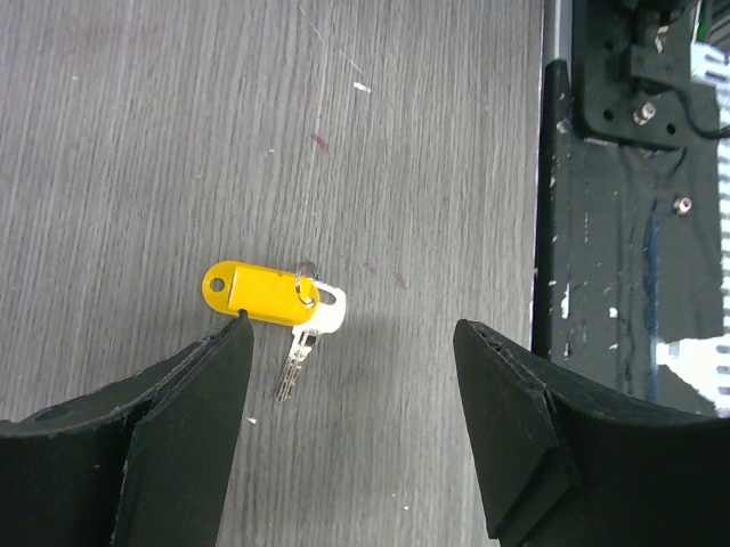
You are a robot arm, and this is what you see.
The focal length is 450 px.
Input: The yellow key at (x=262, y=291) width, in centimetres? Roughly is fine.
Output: 2
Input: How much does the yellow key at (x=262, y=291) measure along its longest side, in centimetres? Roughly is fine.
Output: 5
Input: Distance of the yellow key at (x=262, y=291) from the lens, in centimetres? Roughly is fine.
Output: 18
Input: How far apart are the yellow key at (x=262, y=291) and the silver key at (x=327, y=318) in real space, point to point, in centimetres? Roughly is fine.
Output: 3
